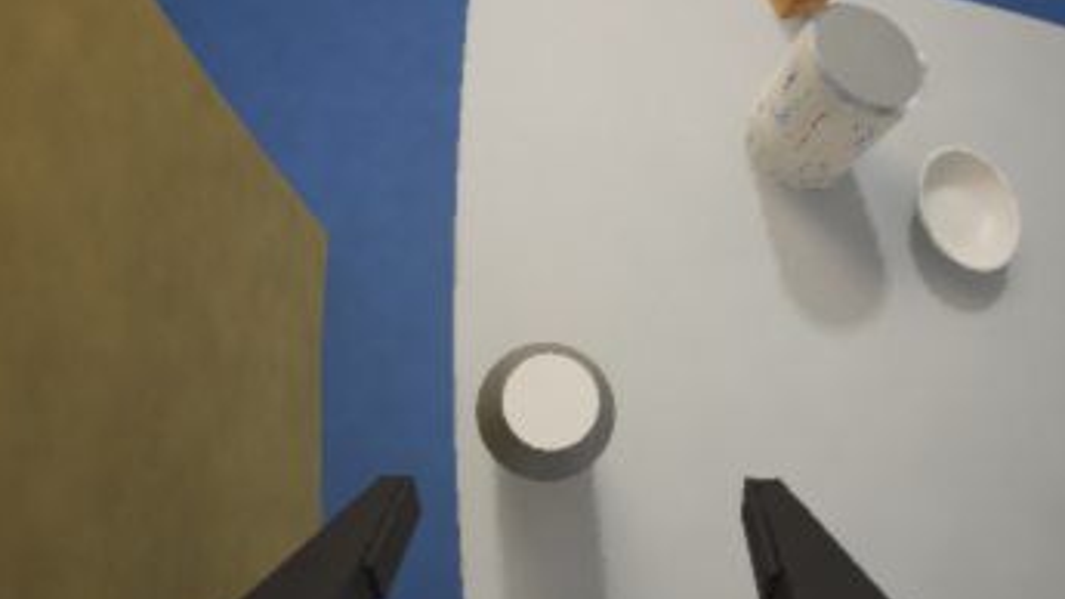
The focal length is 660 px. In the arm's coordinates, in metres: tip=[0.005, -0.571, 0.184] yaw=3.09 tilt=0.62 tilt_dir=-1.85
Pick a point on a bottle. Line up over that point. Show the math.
Bottle: at (544, 412)
Spot straight below the gripper: (547, 474)
Error right in the image ≈ -0.006 m
Error up in the image ≈ 0.024 m
Image right, in the arm's axes = (cos(yaw), sin(yaw)) = (cos(3.09), sin(3.09)) = (-0.999, 0.052)
Image up, in the arm's axes = (-sin(yaw), cos(yaw)) = (-0.052, -0.999)
Move = error right * image right + error up * image up = -0.006 * (-0.999, 0.052) + 0.024 * (-0.052, -0.999) = (0.005, -0.024) m
New position = tip + move = (0.005, -0.571) + (0.005, -0.024) = (0.010, -0.595) m
Length of the move = sqrt(0.005^2 + (-0.024)^2) = 0.025 m
Lined up already (within 0.02 m)? 0.025 >= 0.02, so no
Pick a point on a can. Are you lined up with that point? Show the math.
Can: at (835, 97)
Spot straight below the gripper: (547, 474)
Error right in the image ≈ 0.135 m
Error up in the image ≈ 0.183 m
Image right, in the arm's axes = (cos(yaw), sin(yaw)) = (cos(3.09), sin(3.09)) = (-0.999, 0.052)
Image up, in the arm's axes = (-sin(yaw), cos(yaw)) = (-0.052, -0.999)
Move = error right * image right + error up * image up = 0.135 * (-0.999, 0.052) + 0.183 * (-0.052, -0.999) = (-0.144, -0.176) m
New position = tip + move = (0.005, -0.571) + (-0.144, -0.176) = (-0.139, -0.747) m
Length of the move = sqrt((-0.144)^2 + (-0.176)^2) = 0.227 m
Lined up (within 0.02 m)? 0.227 >= 0.02, so no
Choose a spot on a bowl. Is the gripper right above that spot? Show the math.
Bowl: at (967, 208)
Spot straight below the gripper: (547, 474)
Error right in the image ≈ 0.293 m
Error up in the image ≈ 0.174 m
Image right, in the arm's axes = (cos(yaw), sin(yaw)) = (cos(3.09), sin(3.09)) = (-0.999, 0.052)
Image up, in the arm's axes = (-sin(yaw), cos(yaw)) = (-0.052, -0.999)
Move = error right * image right + error up * image up = 0.293 * (-0.999, 0.052) + 0.174 * (-0.052, -0.999) = (-0.302, -0.159) m
New position = tip + move = (0.005, -0.571) + (-0.302, -0.159) = (-0.297, -0.730) m
Length of the move = sqrt((-0.302)^2 + (-0.159)^2) = 0.341 m
Lined up (within 0.02 m)? 0.341 >= 0.02, so no
